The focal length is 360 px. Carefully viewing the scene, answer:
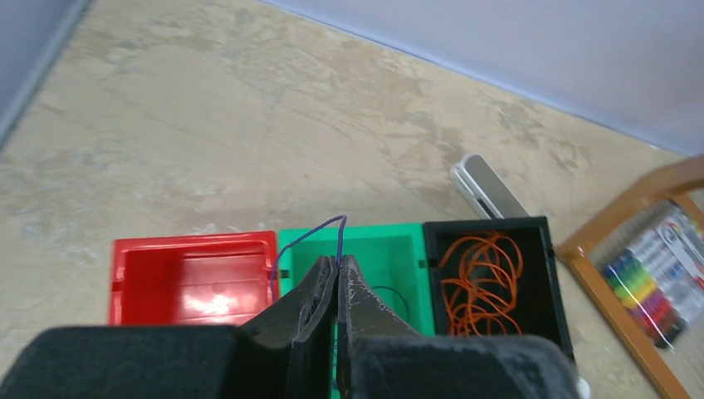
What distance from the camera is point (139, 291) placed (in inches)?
10.90

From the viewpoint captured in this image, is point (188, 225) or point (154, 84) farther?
point (154, 84)

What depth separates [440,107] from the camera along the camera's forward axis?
0.426 meters

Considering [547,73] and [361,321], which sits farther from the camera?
[547,73]

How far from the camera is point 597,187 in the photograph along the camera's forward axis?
0.436 m

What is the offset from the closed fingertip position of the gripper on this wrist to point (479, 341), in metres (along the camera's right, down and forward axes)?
(0.019, -0.012, -0.116)

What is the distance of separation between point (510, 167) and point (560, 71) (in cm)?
12.1

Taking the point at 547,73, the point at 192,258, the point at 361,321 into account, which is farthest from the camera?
the point at 547,73

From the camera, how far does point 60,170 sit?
0.343 metres

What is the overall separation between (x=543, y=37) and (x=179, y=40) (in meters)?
0.393

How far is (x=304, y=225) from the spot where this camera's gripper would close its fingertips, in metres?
0.225

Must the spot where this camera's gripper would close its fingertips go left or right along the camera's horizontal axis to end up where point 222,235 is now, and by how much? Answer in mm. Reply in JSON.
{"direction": "left", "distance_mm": 98}

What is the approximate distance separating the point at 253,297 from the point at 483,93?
1.167 feet

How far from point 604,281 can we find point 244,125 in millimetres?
423

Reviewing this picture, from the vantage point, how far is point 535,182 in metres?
0.423

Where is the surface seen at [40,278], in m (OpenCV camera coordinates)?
(-0.287, 0.069, 0.319)

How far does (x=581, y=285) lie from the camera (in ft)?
1.316

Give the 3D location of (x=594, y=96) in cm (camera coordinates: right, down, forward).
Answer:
(28.7, -12.9, 42.9)

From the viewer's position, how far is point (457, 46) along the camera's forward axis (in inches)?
16.44

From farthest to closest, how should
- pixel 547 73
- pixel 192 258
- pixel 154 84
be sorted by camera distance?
pixel 547 73, pixel 154 84, pixel 192 258

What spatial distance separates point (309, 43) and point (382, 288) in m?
0.290

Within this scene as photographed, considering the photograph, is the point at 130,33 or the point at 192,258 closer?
the point at 192,258

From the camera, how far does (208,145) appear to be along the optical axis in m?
0.371

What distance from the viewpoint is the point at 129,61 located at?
0.379m

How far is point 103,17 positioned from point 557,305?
1.782 ft

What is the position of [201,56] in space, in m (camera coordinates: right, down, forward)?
(-0.173, -0.162, 0.393)

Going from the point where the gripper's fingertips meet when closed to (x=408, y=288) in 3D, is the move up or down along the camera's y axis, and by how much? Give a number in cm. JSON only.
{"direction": "down", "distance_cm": 5.0}
